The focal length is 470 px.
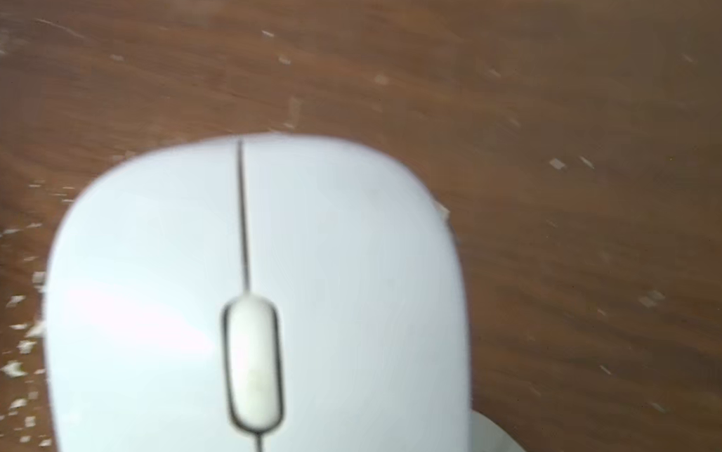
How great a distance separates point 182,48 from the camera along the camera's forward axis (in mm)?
335

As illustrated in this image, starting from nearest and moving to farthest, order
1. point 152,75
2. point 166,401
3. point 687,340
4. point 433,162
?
point 166,401
point 687,340
point 433,162
point 152,75

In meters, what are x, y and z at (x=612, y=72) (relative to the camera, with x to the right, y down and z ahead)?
(0.133, -0.076, 0.306)

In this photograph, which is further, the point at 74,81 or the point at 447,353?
the point at 74,81

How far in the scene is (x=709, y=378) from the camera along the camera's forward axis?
0.240m

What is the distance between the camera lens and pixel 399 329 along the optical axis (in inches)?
2.47

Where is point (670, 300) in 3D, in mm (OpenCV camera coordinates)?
(142, 36, 254)

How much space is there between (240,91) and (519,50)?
0.170 metres

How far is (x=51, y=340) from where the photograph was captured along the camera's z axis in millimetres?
55

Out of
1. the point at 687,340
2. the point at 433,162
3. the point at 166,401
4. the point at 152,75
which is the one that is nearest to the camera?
the point at 166,401

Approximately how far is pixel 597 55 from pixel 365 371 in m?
0.299

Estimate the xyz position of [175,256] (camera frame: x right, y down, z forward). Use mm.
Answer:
(-24, 4, 59)

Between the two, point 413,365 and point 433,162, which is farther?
point 433,162

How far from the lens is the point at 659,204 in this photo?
27.4cm

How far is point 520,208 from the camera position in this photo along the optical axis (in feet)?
0.906

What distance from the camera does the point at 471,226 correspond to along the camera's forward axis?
27.3 centimetres

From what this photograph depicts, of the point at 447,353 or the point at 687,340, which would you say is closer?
the point at 447,353

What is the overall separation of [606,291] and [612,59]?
0.128m

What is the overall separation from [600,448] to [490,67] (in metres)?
0.201

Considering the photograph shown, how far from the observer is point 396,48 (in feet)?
1.057

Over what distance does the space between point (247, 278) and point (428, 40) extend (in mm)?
291

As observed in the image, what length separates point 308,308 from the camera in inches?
2.37

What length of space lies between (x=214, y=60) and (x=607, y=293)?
0.885ft
